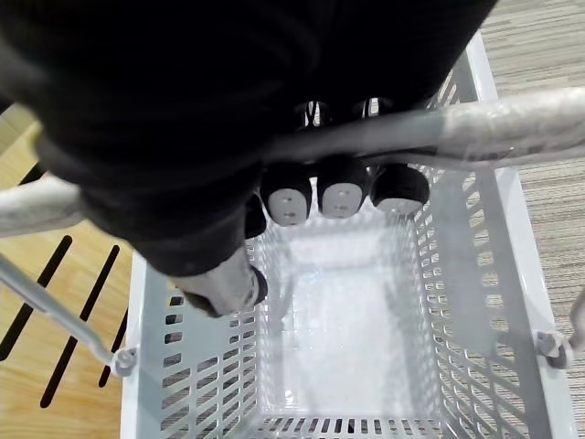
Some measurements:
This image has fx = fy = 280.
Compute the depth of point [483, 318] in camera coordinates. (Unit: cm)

15.3

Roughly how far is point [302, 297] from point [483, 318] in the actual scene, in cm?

21.1

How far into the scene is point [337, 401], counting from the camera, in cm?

30.1

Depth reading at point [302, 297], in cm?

34.1

